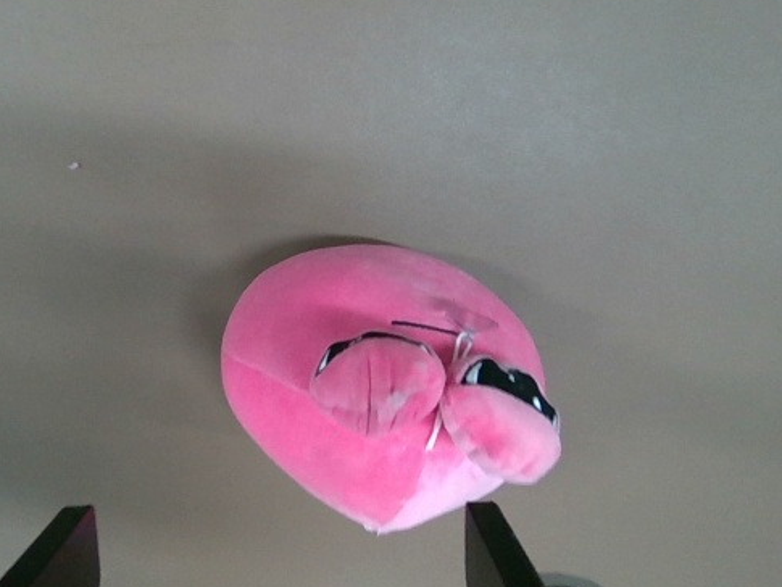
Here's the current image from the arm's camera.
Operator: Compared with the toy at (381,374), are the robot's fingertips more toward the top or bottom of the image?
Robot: bottom
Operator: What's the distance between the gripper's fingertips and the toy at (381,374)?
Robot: 92 millimetres
